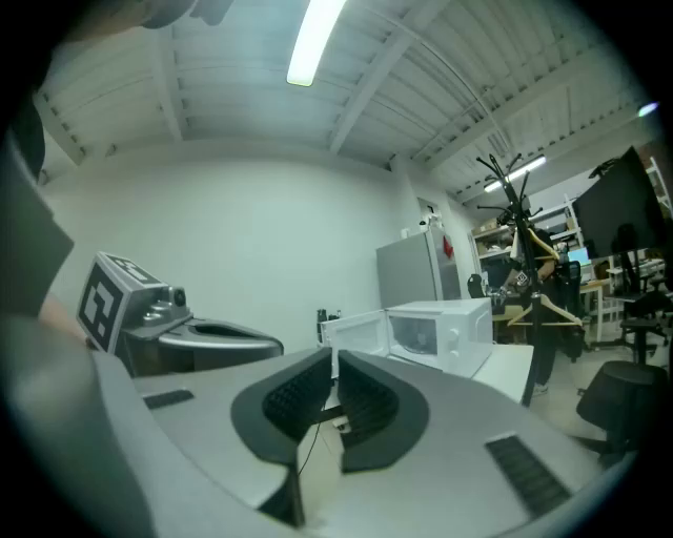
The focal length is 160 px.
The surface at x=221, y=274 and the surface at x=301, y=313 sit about 0.66 metres from each other.
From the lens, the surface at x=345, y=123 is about 1.26 metres away.
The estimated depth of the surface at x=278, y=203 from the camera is 1.27 metres.
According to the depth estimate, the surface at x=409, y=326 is 0.85 metres from the camera.
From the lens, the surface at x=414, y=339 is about 0.77 metres away.
